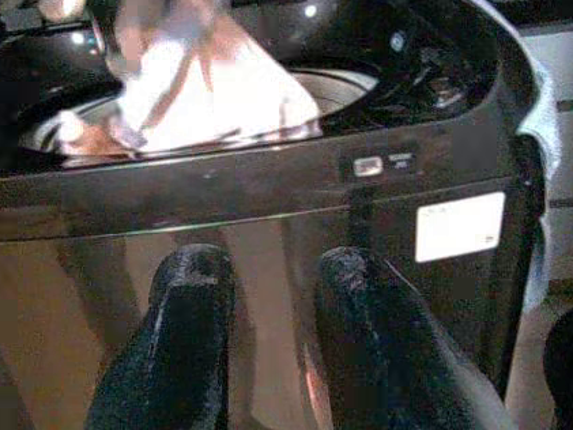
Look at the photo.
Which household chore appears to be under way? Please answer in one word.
Laundry
Camera distance of the garment at (210, 86)? I need it in centimetres. A rough figure will do.
From the viewpoint of this photo, the garment at (210, 86) is 44 cm away.
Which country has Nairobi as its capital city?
Kenya
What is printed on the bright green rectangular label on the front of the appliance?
The label is white, not green; its print is illegible.
Is the spot at (60, 249) out past 30 cm from the camera? Write 1 for yes and 0 for no.
1
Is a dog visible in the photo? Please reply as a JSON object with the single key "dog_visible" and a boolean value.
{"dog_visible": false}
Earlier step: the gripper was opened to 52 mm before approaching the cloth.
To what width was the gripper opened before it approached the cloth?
52 mm
